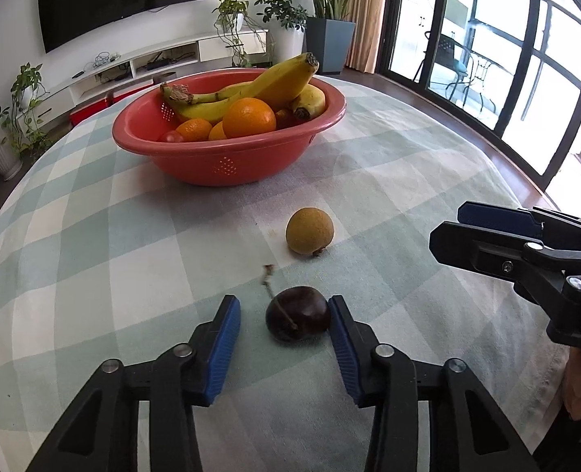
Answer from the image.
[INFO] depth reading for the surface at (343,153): 22.6cm
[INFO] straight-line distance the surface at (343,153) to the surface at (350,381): 20.1cm
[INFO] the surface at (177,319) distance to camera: 12.2cm
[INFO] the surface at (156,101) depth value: 20.1cm
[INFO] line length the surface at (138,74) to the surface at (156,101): 180.7cm
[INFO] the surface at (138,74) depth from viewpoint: 130.5cm
